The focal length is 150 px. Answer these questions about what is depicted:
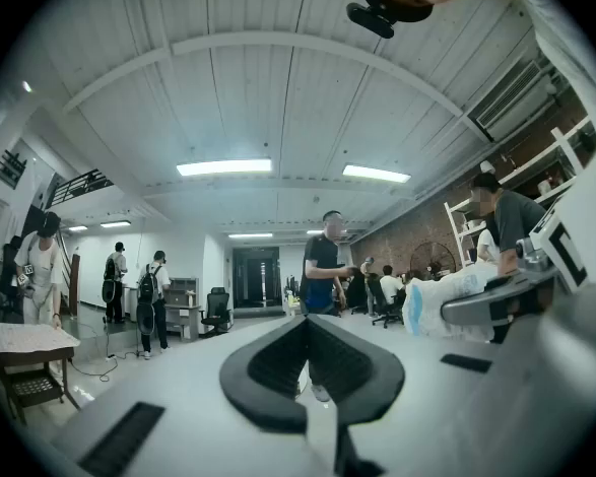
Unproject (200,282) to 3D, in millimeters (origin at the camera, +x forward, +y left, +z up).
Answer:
(2942, 2108, -962)

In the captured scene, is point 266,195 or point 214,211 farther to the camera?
point 214,211

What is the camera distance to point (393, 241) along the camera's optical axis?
391.4 cm

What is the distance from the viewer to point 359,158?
2153 millimetres

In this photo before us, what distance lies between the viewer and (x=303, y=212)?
3.91m

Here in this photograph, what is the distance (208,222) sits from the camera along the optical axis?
3421mm

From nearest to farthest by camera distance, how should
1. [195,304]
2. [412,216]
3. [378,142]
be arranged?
[378,142], [195,304], [412,216]

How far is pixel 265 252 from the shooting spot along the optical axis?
17.071 feet

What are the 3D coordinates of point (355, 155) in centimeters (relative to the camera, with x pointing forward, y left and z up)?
(209.3, -89.0, 128.0)

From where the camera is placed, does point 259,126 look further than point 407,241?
No

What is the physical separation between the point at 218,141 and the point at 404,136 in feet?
8.40

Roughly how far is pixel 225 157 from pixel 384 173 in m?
2.32

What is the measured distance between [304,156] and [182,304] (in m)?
3.73

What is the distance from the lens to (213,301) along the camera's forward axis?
3.06m

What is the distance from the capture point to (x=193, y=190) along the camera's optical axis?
2226mm

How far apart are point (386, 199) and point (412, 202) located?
25.79 inches

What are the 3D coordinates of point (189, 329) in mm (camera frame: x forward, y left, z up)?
(2345, 2089, -1753)

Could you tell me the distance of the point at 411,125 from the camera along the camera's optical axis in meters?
1.46

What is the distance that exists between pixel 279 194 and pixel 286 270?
9.270 ft

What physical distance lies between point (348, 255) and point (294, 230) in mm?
2268

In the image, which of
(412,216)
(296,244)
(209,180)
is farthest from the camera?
(296,244)

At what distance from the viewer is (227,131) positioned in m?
1.54

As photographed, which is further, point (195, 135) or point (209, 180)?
point (209, 180)
